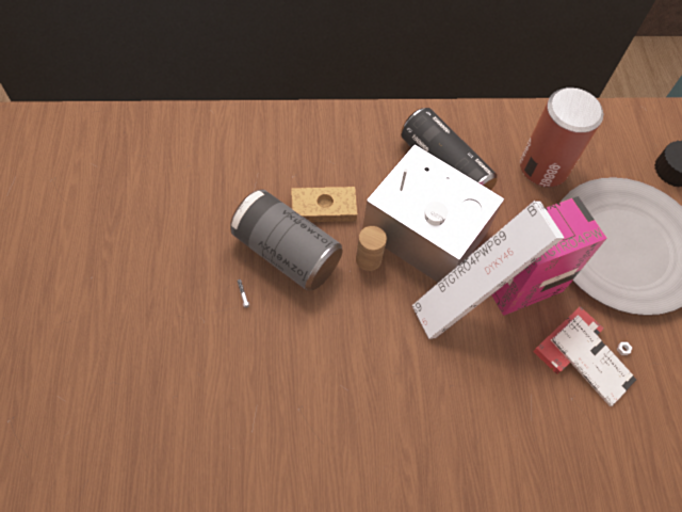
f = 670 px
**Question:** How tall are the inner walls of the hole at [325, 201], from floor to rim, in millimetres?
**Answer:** 12 millimetres

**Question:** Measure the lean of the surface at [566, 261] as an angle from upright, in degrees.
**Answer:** 0°

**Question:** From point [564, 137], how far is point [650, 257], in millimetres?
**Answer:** 192 millimetres

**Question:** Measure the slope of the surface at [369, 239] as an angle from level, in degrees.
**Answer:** 0°

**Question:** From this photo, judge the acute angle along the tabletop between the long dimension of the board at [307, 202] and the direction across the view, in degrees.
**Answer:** 4°

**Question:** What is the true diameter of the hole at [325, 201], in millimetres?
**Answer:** 21 millimetres

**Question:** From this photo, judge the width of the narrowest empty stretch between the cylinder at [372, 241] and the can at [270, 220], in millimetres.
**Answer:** 19 millimetres

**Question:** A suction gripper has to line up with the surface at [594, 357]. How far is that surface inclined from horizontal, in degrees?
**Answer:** 11°

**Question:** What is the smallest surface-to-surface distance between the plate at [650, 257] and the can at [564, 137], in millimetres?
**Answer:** 18 millimetres

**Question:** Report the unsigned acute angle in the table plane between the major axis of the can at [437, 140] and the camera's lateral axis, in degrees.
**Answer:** 53°

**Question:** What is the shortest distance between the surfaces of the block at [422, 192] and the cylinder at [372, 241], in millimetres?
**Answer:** 10 millimetres

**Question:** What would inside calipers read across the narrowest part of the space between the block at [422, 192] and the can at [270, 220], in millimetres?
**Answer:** 48 millimetres

